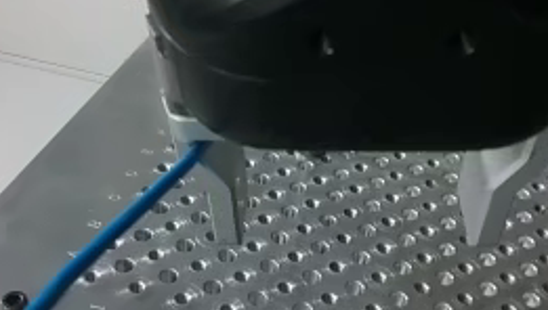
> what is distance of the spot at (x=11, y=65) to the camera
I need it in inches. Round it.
It's about 66 inches away.
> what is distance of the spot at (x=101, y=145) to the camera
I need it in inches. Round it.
It's about 14 inches away.
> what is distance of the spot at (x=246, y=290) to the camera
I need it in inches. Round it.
It's about 11 inches away.
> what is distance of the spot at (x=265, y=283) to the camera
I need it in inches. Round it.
It's about 11 inches away.
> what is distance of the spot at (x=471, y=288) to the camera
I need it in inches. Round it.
It's about 11 inches away.
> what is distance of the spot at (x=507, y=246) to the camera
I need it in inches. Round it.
It's about 12 inches away.
